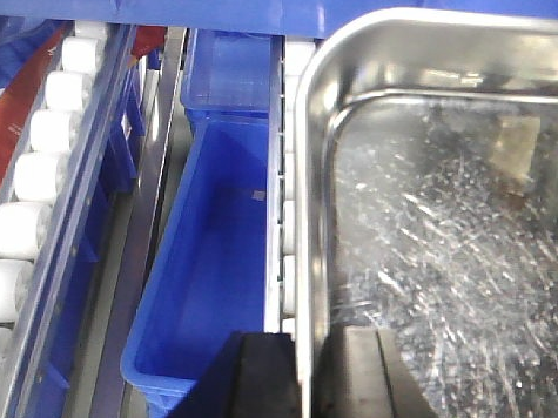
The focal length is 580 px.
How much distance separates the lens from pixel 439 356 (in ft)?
0.478

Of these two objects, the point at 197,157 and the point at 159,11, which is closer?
the point at 159,11

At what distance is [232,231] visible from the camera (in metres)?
1.010

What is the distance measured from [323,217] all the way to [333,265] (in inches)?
1.07

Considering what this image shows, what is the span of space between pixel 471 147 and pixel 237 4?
222mm

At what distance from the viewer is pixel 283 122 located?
1.304ft

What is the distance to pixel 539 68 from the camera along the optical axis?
20.6cm

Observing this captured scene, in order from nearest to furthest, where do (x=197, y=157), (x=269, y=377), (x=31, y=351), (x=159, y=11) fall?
(x=269, y=377) < (x=31, y=351) < (x=159, y=11) < (x=197, y=157)

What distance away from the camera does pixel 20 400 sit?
248 millimetres

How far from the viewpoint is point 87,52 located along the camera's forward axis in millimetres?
391

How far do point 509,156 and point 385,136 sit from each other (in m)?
0.039

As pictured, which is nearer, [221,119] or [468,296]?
[468,296]

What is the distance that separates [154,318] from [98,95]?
38.4 cm

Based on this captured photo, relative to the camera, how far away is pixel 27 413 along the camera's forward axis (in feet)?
0.823

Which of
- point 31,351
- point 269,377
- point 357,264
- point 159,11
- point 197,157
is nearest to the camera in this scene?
point 269,377

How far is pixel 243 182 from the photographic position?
105.9 cm

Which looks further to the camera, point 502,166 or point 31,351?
point 31,351

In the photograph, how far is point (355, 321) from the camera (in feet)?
0.495

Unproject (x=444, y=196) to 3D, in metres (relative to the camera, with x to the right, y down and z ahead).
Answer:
(0.049, -0.004, 0.171)

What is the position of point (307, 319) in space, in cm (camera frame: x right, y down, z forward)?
(0.6, 2.3, 12.2)

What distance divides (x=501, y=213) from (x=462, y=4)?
0.223 m

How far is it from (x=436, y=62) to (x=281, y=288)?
0.137 metres

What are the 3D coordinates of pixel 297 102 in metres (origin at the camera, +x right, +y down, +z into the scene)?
(0.006, -0.035, 0.191)
